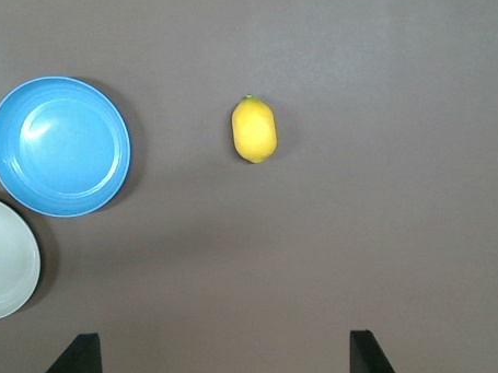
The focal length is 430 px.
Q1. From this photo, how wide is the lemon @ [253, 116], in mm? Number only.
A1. 54

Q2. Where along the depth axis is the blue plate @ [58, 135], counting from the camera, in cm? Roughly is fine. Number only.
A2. 61

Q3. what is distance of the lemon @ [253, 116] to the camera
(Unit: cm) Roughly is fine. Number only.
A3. 56

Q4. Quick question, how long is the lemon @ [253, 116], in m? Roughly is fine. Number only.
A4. 0.09

